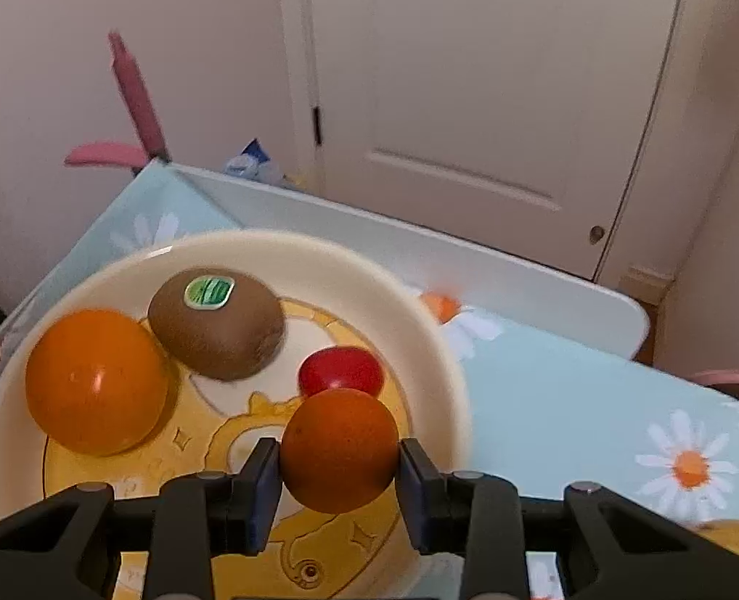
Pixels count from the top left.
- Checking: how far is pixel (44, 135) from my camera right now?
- 656 millimetres
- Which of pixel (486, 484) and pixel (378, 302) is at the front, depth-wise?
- Pixel (486, 484)
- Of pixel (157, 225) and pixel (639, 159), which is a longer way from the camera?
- Pixel (639, 159)
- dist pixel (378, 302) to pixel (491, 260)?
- 55 millimetres
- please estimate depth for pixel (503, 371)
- 243 millimetres
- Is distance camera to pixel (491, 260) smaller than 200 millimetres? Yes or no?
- No
